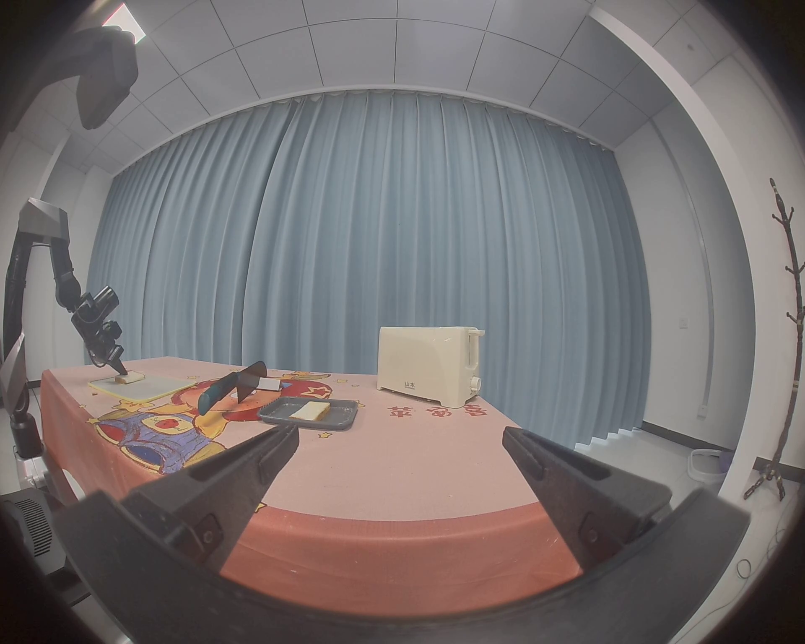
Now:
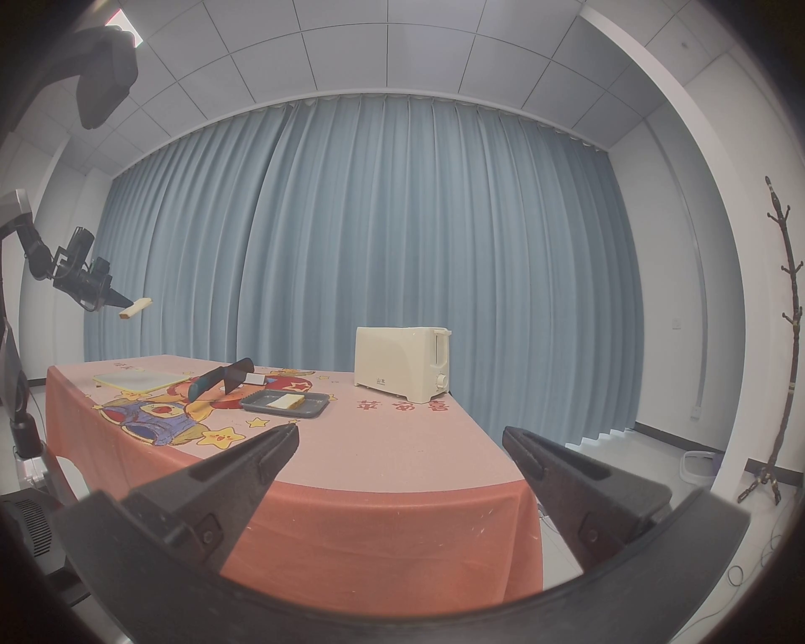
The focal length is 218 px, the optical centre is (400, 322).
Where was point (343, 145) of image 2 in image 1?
[351, 141]
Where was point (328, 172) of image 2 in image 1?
[335, 168]
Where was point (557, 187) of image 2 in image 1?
[566, 186]
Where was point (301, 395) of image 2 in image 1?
[325, 403]
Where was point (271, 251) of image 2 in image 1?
[277, 249]
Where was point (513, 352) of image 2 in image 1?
[526, 352]
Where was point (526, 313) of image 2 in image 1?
[538, 312]
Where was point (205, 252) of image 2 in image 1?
[208, 250]
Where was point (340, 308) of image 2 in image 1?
[350, 308]
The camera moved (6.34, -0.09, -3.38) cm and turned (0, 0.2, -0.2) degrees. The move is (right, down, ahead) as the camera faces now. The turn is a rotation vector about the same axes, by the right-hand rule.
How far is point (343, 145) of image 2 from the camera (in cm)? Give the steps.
Match in image 1: (351, 141)
Lens distortion: too large to triangulate
Depth ~ 130.5 cm
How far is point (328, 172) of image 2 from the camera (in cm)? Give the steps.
Match in image 1: (335, 168)
Lens distortion: too large to triangulate
Depth ~ 128.5 cm
